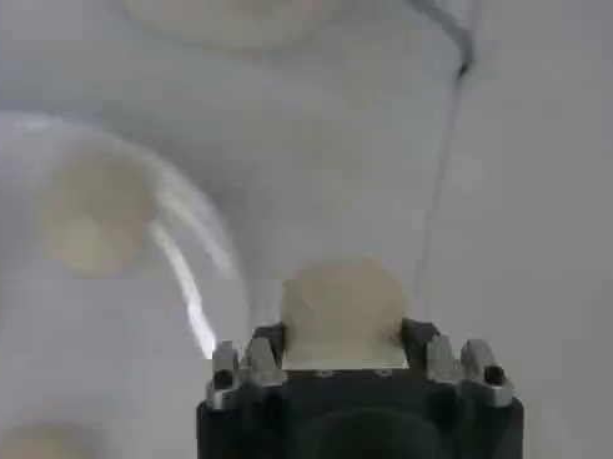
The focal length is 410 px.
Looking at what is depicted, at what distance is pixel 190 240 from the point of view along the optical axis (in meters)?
0.344

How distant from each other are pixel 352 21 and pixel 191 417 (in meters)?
0.413

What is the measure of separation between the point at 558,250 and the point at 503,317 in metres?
0.136

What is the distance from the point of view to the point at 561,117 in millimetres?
551

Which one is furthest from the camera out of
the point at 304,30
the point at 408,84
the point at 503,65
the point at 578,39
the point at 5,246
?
the point at 578,39

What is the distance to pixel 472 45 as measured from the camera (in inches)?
19.30

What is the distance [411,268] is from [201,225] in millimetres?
233

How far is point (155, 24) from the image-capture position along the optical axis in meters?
0.349

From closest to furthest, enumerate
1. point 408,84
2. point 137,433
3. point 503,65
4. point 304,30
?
point 137,433 < point 304,30 < point 408,84 < point 503,65

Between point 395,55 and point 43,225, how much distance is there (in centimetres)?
37.4

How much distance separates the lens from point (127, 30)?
0.341 metres

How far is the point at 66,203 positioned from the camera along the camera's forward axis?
31.5 centimetres

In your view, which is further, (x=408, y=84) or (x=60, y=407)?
(x=408, y=84)

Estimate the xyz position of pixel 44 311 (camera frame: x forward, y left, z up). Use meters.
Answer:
(0.310, 0.196, -0.061)

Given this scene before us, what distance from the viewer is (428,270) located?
45.4 centimetres

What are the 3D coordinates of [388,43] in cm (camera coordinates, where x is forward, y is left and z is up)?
(44.2, -9.0, 20.4)

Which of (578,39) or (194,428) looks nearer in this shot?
(194,428)

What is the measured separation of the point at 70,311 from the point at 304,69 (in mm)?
295

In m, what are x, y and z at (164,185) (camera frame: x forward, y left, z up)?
(0.329, 0.113, 0.035)

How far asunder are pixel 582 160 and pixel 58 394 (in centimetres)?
67.9

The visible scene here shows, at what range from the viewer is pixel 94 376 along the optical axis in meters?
0.323

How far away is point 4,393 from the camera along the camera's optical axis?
299 mm

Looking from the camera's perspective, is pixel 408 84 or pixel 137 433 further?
pixel 408 84
